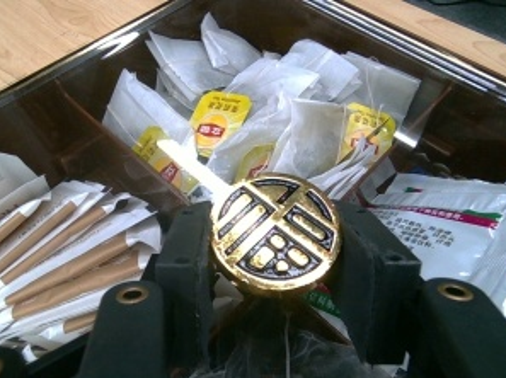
The width across the round gold knob works out to 2.9cm.
